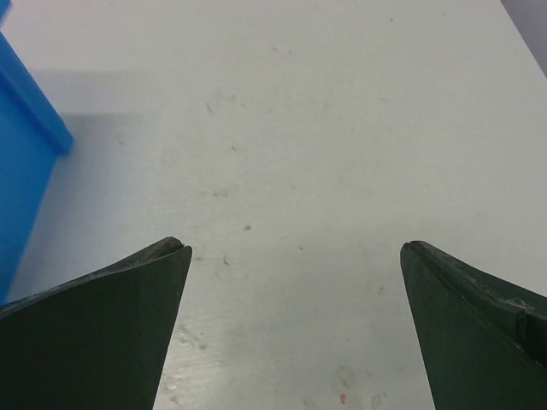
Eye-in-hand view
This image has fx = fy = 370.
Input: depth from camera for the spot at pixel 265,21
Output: Looks like 0.390 m.
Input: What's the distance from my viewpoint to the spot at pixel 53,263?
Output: Somewhere near 0.263 m.
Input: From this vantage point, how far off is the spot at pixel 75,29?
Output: Roughly 0.382 m from the viewpoint.
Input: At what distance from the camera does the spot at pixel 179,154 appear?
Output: The camera is 0.308 m from the spot at pixel 179,154.
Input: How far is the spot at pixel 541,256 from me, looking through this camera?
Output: About 0.262 m from the camera.
